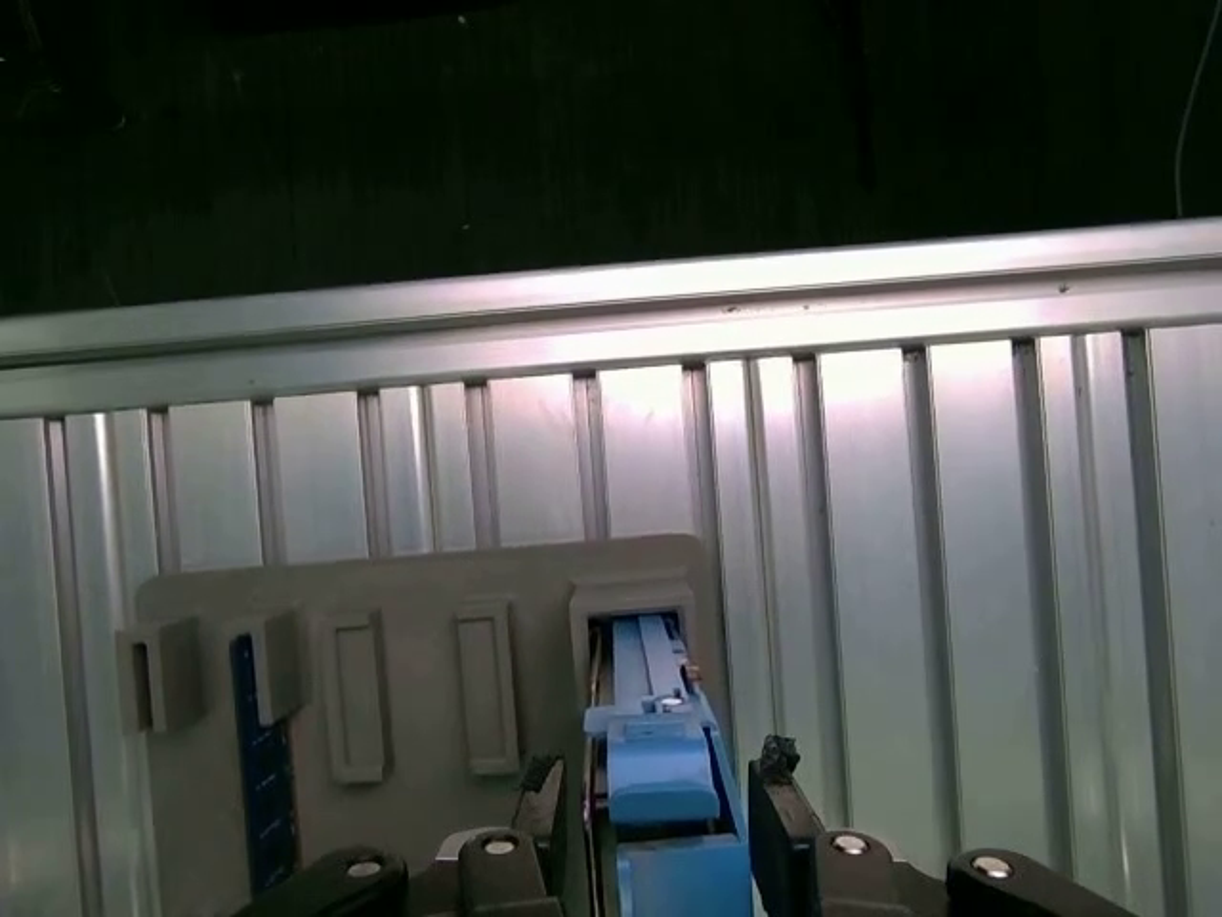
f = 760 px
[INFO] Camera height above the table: 27.2 centimetres
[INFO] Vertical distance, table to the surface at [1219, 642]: 0.0 centimetres
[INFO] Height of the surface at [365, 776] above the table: 1.6 centimetres
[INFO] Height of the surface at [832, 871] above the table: 17.3 centimetres
